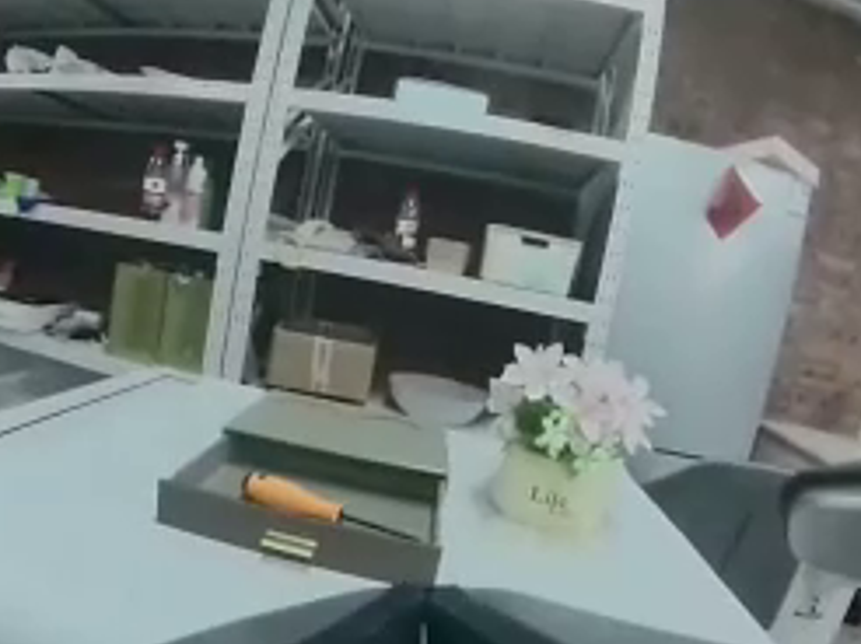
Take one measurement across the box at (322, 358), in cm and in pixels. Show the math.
Actual size ~ 28.5 cm
Endpoints: (270, 350), (373, 367)
Apparent size = sqrt((373 - 270)**2 + (367 - 350)**2) = 104 px
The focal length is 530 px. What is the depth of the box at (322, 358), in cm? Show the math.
Distance from the camera = focal length * actual size / apparent size = 530 * 28.5 / 104 = 145.2 cm
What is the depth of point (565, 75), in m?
1.79
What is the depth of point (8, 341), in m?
1.52
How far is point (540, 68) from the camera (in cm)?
179.9
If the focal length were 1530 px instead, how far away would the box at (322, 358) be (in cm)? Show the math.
Distance from the camera = focal length * actual size / apparent size = 1530 * 28.5 / 104 = 419.3 cm
